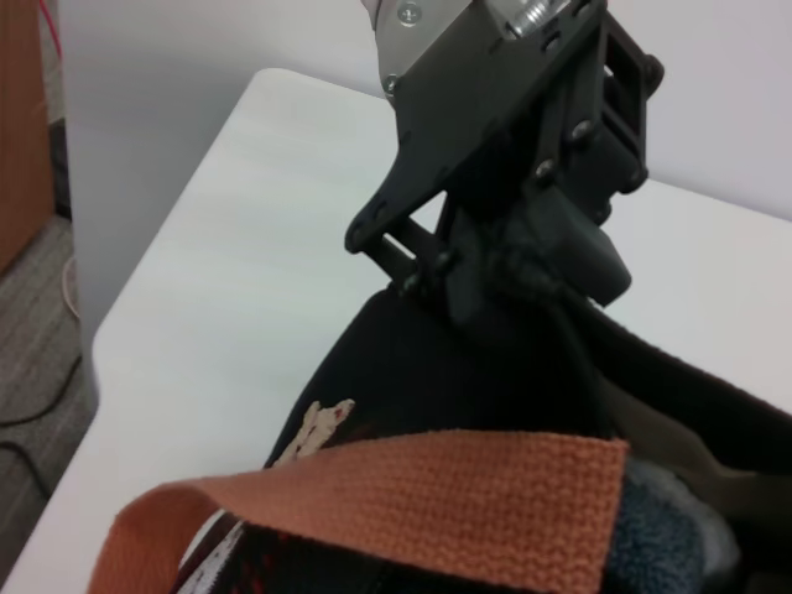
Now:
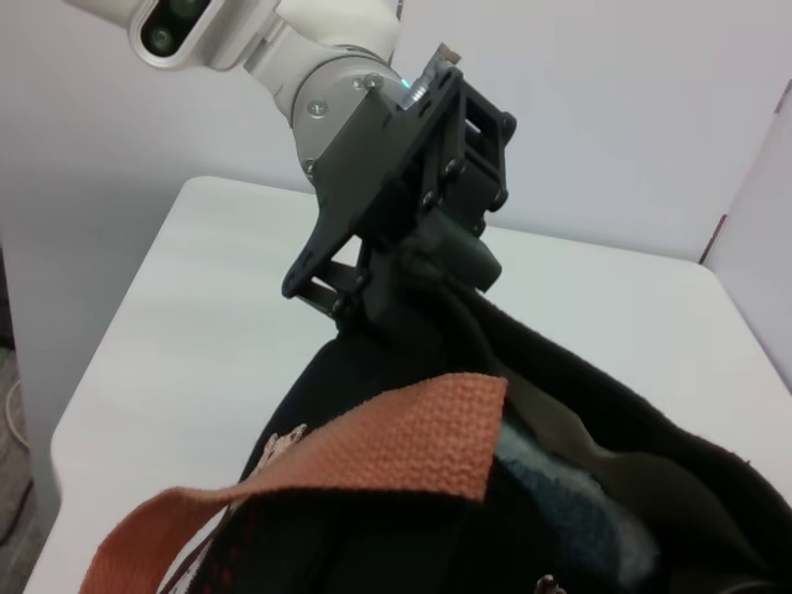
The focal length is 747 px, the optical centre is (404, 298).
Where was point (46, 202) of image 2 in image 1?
[111, 78]
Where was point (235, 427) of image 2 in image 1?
[283, 350]
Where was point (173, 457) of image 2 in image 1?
[216, 374]
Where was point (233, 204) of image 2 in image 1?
[304, 103]
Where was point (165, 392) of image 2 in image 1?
[214, 303]
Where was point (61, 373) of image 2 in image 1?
[116, 255]
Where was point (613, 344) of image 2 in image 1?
[696, 306]
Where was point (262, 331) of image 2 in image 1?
[322, 248]
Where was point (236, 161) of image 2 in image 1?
[312, 55]
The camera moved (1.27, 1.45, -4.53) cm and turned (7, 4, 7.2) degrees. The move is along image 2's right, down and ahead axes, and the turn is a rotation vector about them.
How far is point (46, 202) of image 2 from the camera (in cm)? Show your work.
In image 1: (111, 78)
Lens distortion: small
Without the rotation = (111, 78) rotated by (-7, -4, -7.2) degrees = (37, 210)
Parallax in x = 37 − 46 = -9 px, too small to triangulate
Estimated depth ≈ 81.0 cm
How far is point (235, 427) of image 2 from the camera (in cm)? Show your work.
In image 1: (283, 350)
Lens distortion: small
Without the rotation = (283, 350) rotated by (-7, -4, -7.2) degrees = (240, 463)
Parallax in y = 463 − 427 = 36 px
Pixels from centre = 463 − 298 = 165 px
Depth = (focal length × move down − pixels from centre × move ahead) ÷ parallax = (747 × 1.45 − 165 × (-4.53)) ÷ 36 = (1083.15 − (-747.45)) ÷ 36 = 1830.6 ÷ 36 = 50.8 cm
